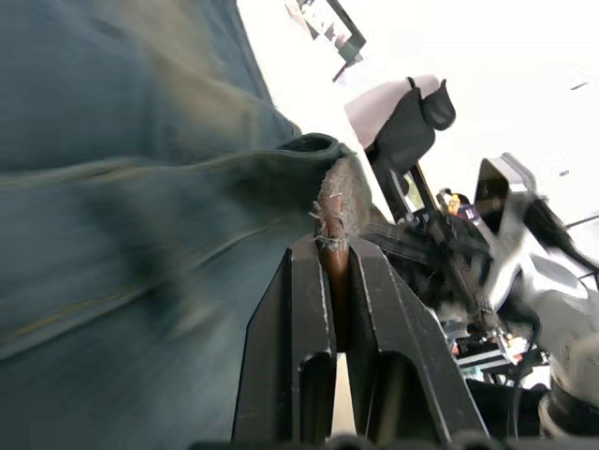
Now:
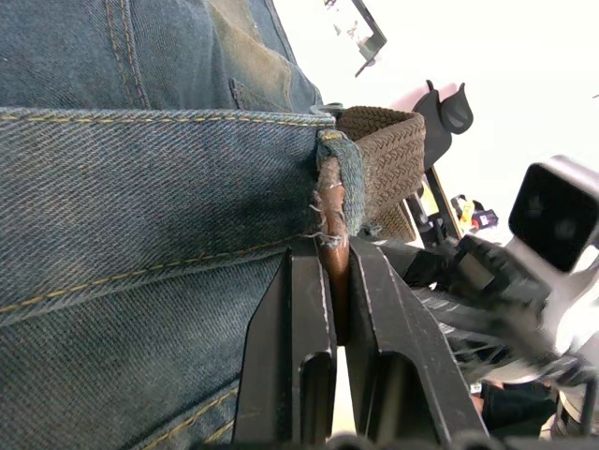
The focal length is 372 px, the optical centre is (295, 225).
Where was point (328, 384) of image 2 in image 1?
on the gripper
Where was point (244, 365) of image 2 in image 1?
on the gripper
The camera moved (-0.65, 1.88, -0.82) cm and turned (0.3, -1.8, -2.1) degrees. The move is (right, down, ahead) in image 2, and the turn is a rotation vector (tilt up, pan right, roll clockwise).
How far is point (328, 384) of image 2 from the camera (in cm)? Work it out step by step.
In image 1: it moves with the camera, so can't triangulate
Estimated depth ≈ 6.4 cm
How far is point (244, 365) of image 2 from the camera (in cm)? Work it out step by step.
In image 1: it moves with the camera, so can't triangulate
Estimated depth ≈ 6.0 cm
